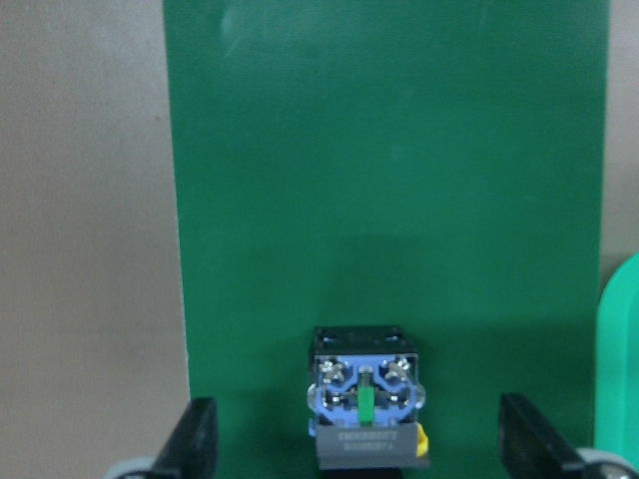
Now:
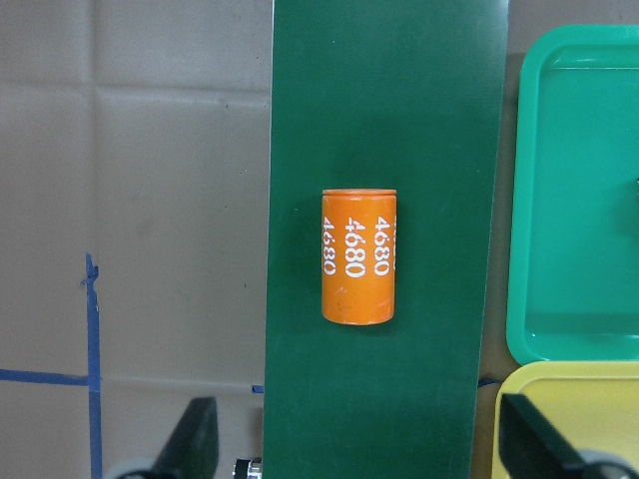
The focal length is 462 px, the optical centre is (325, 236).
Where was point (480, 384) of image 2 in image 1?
out of view
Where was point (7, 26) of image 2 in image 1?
out of view
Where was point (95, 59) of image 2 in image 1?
out of view
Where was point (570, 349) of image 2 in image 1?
out of view
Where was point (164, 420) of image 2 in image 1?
out of view
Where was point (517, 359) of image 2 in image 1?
out of view
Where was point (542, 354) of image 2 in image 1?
out of view
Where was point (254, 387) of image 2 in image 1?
out of view
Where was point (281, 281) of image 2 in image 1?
out of view
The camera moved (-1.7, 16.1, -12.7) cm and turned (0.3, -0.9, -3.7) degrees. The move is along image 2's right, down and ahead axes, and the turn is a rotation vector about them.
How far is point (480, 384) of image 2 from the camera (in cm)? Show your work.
Same point in image 1: out of view, so can't triangulate
Estimated depth: about 39.3 cm
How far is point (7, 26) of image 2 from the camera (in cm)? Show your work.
Same point in image 1: out of view, so can't triangulate
Estimated depth: about 36.5 cm
